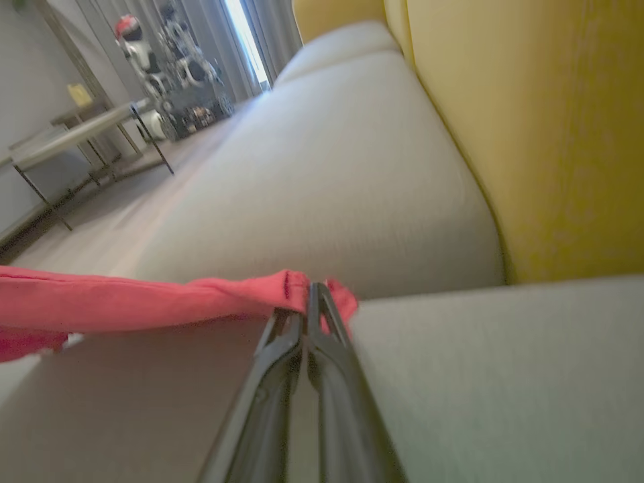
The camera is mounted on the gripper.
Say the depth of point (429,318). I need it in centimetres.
25 centimetres
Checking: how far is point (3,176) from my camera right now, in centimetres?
188 centimetres
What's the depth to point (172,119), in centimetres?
293 centimetres
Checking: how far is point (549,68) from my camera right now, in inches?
11 inches
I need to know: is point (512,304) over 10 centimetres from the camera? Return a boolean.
true
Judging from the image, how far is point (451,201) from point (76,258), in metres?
1.77 metres
